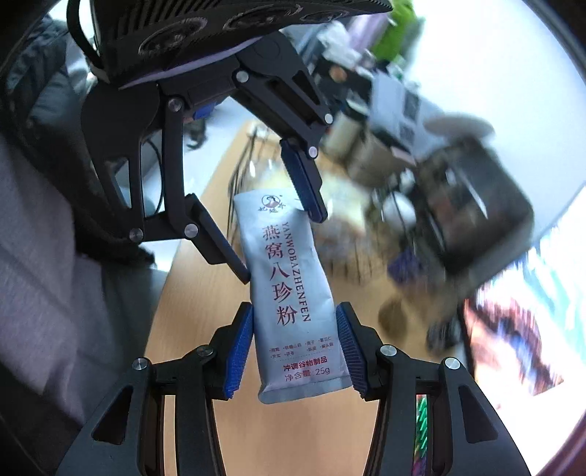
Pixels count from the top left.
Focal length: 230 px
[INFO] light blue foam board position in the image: Not in view
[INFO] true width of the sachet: 4.9 cm
